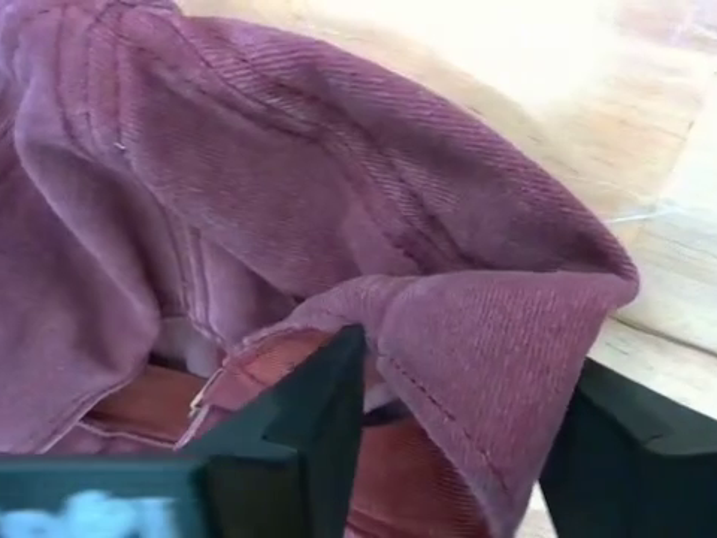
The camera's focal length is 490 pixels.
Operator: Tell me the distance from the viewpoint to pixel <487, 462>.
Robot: 7.6 centimeters
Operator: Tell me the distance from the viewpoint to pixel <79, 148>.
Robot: 10.3 centimeters
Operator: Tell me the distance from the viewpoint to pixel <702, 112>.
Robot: 7.8 centimeters
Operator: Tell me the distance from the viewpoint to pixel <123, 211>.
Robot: 11.6 centimeters
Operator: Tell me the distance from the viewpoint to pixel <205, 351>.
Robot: 14.0 centimeters
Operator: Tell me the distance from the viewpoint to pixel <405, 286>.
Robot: 9.2 centimeters
